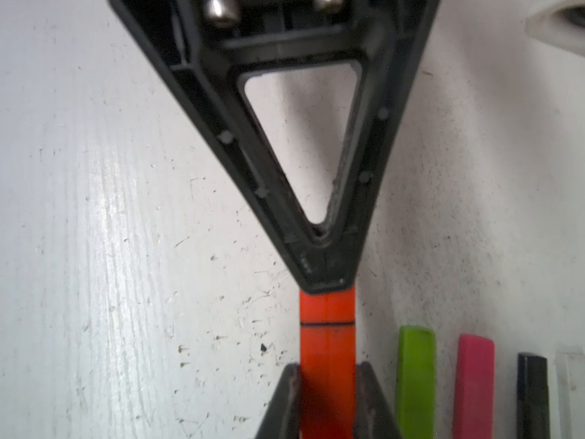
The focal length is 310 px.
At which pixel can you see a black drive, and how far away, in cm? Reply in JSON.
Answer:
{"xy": [534, 406], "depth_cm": 16.5}

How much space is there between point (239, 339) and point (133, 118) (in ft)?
0.41

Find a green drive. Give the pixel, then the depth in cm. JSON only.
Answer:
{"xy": [417, 389], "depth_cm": 16.1}

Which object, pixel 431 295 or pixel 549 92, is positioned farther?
pixel 549 92

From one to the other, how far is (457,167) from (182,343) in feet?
0.61

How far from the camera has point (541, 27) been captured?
8.2 cm

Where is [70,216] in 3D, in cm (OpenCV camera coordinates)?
(-10.9, -0.2, 16.8)

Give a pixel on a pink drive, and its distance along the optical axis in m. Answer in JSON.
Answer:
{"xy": [473, 397], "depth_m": 0.163}

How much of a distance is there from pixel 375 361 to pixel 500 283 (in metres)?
0.09

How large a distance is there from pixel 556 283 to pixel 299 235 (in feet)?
0.66

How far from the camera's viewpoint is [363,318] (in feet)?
0.57

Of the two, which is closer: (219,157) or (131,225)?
(219,157)

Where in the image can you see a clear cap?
[576,406]

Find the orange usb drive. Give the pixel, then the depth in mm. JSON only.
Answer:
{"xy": [327, 345], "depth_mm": 95}

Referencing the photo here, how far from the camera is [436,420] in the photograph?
0.17 m

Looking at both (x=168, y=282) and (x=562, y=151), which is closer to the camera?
(x=168, y=282)

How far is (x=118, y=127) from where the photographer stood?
17.7cm

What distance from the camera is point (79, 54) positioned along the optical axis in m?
0.18

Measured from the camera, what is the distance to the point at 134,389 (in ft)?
0.52

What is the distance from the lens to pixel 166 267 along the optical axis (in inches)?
6.61

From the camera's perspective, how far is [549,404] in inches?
6.56

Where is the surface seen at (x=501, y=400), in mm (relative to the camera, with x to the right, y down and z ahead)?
(121, 98, 172)
